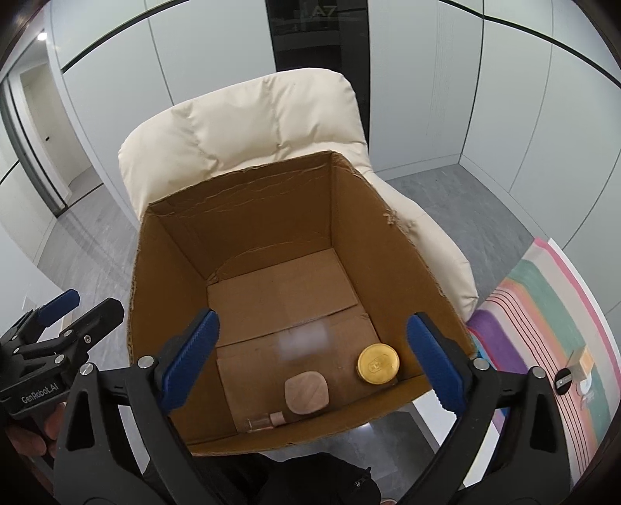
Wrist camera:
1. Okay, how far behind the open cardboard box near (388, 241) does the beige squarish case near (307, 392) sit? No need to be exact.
0.05 m
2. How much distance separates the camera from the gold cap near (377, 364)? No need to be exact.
0.28 m
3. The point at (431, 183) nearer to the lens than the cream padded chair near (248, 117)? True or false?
false
